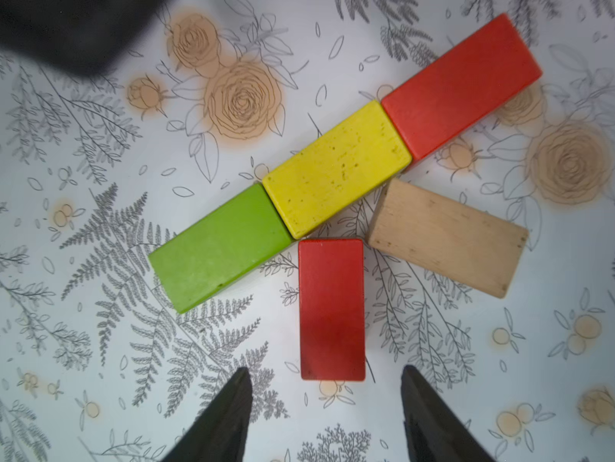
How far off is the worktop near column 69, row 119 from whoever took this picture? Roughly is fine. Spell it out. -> one hundred sixty-two millimetres
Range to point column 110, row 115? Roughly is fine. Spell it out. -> one hundred fifty-eight millimetres
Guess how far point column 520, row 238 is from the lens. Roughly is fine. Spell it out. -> one hundred one millimetres
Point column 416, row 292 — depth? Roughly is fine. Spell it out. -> one hundred thirty-five millimetres
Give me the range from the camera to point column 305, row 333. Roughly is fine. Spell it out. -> one hundred fifteen millimetres
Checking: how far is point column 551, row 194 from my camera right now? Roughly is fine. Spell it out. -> one hundred twenty-five millimetres
